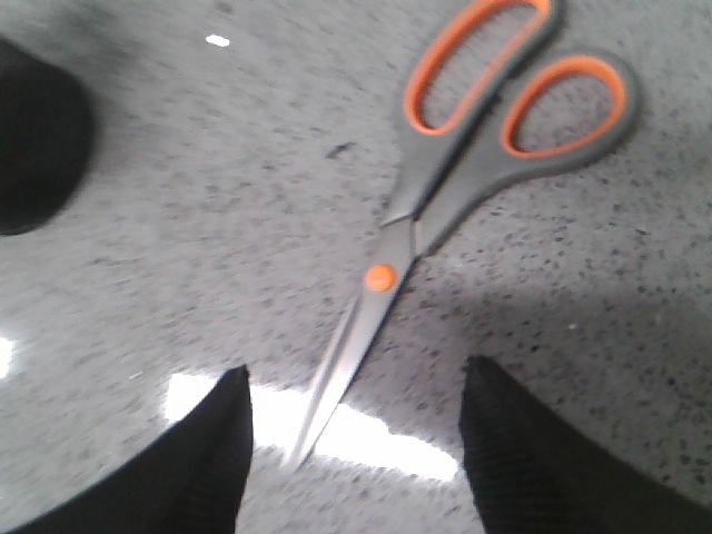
(1) How far does the TCP still need to travel forward to reach the level of the scissors at [445, 189]?
Options: 0.30 meters | 0.09 meters | 0.55 meters | 0.17 meters
Solution: 0.09 meters
(2) hmm, the scissors at [445, 189]... left of my hand or right?
Options: left | right
Solution: right
(3) In the robot's wrist image, does the tool tip move up or down to aim at the scissors at [445, 189]?
Options: down | up
Solution: up
